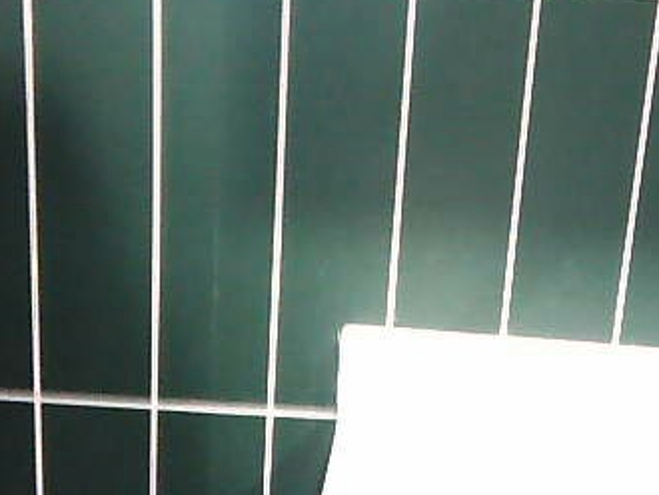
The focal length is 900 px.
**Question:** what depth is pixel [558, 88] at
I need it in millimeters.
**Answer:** 555

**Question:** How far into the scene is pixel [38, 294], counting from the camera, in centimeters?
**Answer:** 63.1

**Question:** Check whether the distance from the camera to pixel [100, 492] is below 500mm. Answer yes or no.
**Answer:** no

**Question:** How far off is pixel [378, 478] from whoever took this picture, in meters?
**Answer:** 0.544

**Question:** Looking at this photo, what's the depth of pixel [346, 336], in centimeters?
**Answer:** 61.6

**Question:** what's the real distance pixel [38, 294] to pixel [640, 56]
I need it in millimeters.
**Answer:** 418

